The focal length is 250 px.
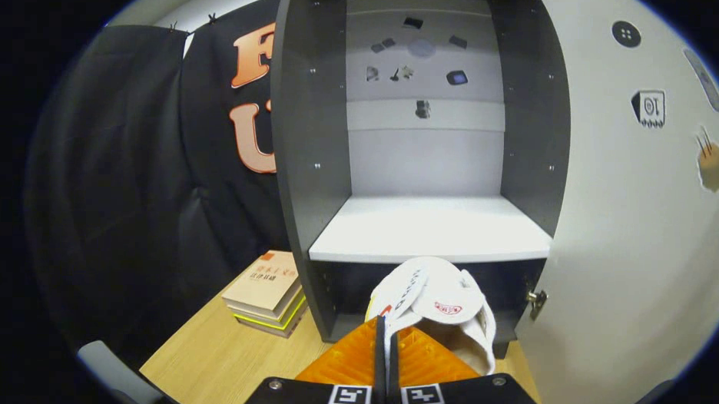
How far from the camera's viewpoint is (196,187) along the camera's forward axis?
2.793 feet

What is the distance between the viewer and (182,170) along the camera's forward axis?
79.9cm

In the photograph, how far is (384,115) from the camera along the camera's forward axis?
0.516 metres

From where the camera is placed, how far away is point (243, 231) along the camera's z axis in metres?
0.935

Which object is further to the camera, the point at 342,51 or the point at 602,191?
the point at 342,51

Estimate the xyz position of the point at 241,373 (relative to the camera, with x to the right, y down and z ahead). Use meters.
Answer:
(-0.265, 0.402, 0.364)

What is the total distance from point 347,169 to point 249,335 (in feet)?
1.678

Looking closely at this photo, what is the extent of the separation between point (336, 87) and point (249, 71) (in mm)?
528

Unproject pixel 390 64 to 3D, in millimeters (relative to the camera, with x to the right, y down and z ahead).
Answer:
(59, -352, 478)

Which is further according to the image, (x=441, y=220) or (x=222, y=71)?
(x=222, y=71)

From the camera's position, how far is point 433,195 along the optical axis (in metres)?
0.533

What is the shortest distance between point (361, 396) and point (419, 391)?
2.0 centimetres

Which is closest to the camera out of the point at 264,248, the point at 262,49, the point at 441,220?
the point at 441,220

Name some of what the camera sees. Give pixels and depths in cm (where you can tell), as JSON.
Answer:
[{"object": "wooden table", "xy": [227, 366], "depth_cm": 37.7}, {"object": "shelf", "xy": [427, 228], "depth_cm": 34.7}, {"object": "door", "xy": [627, 236]}, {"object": "shoes", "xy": [436, 303]}]

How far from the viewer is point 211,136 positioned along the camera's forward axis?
0.815m

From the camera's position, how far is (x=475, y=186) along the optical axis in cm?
52.9

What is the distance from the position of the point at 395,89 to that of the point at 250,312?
0.648 metres

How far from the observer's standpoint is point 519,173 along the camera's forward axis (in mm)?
406
